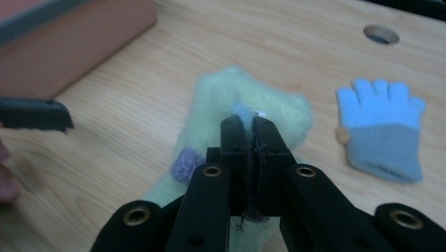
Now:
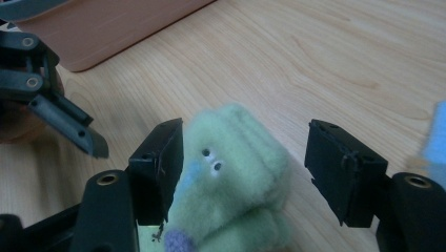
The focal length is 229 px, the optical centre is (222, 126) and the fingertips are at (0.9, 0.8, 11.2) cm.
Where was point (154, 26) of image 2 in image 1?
[92, 61]
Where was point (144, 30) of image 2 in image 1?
[83, 67]
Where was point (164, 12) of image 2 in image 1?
[102, 46]
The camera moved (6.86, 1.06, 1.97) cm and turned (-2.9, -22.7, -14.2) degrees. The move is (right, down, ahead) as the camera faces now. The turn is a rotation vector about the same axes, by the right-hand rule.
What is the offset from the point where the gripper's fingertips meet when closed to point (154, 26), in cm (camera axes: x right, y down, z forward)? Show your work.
In image 1: (92, 61)
Lens distortion: small
Corrected for the turn = (92, 61) rotated by (2.9, 22.7, 14.2) degrees = (211, 40)
Shift in x = 211 - 154 = 57 px
Pixels from centre = 211 - 222 = -11 px
Depth = (focal length * move right - pixels from centre * move ahead) / shift = (229 * 6.86 - (-11) * 1.97) / 57 = (1570.94 - (-21.67)) / 57 = 1592.61 / 57 = 27.9 cm
Right of the camera = (x - centre x) * depth / focal length = (154 - 222) * 27.9 / 229 = -8.3 cm
Down from the camera = (y - centre y) * depth / focal length = (26 - 126) * 27.9 / 229 = -12.2 cm
From the fingertips = (right, down, depth) - fingertips = (-8.3, -12.2, 27.9) - (0.9, 0.8, 11.2) = (-9.2, -13.0, 16.7) cm
Would the fingertips close on that exact spot? no
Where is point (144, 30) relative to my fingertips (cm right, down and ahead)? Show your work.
In image 1: (83, 67)
Lens distortion: small
Corrected for the turn = (83, 67) rotated by (2.9, 22.7, 14.2) degrees = (203, 44)
Shift in x = 203 - 144 = 59 px
Pixels from centre = 203 - 222 = -19 px
Depth = (focal length * move right - pixels from centre * move ahead) / shift = (229 * 6.86 - (-19) * 1.97) / 59 = (1570.94 - (-37.43)) / 59 = 1608.37 / 59 = 27.3 cm
Right of the camera = (x - centre x) * depth / focal length = (144 - 222) * 27.3 / 229 = -9.3 cm
Down from the camera = (y - centre y) * depth / focal length = (30 - 126) * 27.3 / 229 = -11.4 cm
From the fingertips = (right, down, depth) - fingertips = (-9.3, -11.4, 27.3) - (0.9, 0.8, 11.2) = (-10.2, -12.2, 16.1) cm
Would the fingertips close on that exact spot? no
